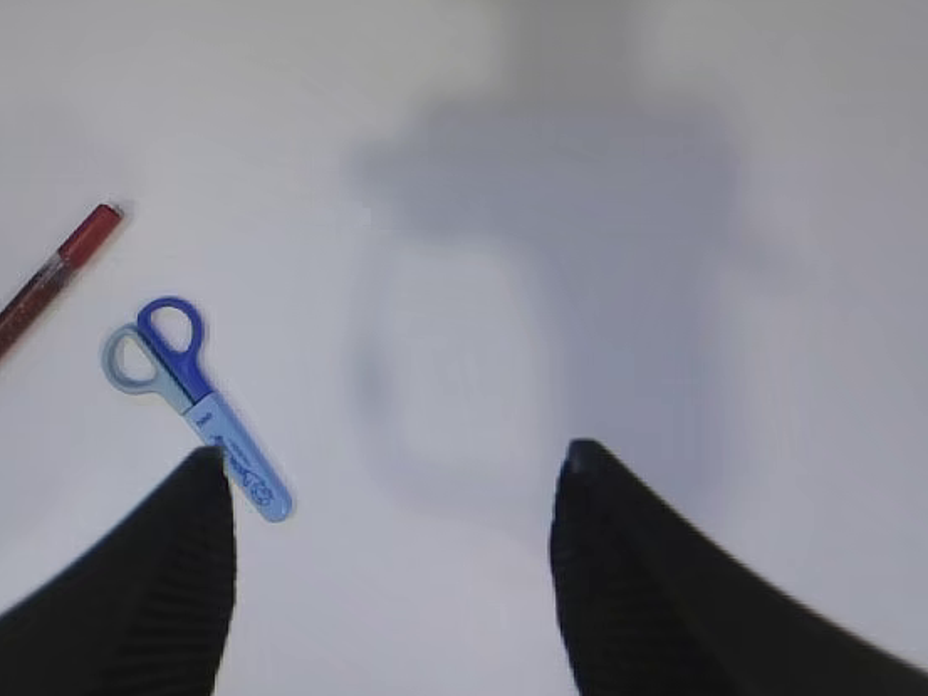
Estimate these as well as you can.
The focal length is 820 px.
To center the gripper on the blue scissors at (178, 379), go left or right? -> Left, I think.
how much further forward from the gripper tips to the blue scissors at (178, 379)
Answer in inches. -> The blue scissors at (178, 379) is 9.9 inches ahead.
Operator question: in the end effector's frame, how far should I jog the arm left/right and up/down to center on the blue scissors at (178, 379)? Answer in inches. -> Go 3.8 inches left and 5.1 inches down.
